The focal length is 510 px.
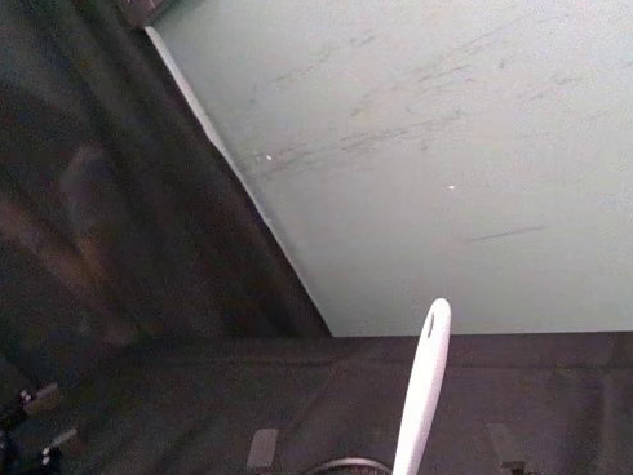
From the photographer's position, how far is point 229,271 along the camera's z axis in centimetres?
102.8

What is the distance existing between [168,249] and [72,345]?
0.772 ft

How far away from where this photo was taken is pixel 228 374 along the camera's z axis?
0.62m

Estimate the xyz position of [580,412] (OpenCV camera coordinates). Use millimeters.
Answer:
(177, 117, 325)

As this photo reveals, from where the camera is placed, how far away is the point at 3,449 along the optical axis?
44.6 centimetres

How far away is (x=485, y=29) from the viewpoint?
0.61 m

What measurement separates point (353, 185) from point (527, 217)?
0.29m

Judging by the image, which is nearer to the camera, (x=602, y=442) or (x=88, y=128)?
(x=602, y=442)

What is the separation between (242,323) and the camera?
105.0 centimetres

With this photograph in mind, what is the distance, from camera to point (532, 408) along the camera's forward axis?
34.8cm

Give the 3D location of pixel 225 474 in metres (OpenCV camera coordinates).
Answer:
(-0.083, 0.216, 0.459)

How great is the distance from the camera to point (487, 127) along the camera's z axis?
26.32 inches

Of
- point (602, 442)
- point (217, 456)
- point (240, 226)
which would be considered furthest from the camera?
point (240, 226)

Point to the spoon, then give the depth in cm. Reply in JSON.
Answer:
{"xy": [423, 390], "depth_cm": 18.3}

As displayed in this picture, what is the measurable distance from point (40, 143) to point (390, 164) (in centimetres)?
58.4

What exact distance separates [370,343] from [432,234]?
1.122ft

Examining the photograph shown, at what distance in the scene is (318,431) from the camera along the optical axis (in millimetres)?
446

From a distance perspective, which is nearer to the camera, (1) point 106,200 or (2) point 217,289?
(1) point 106,200
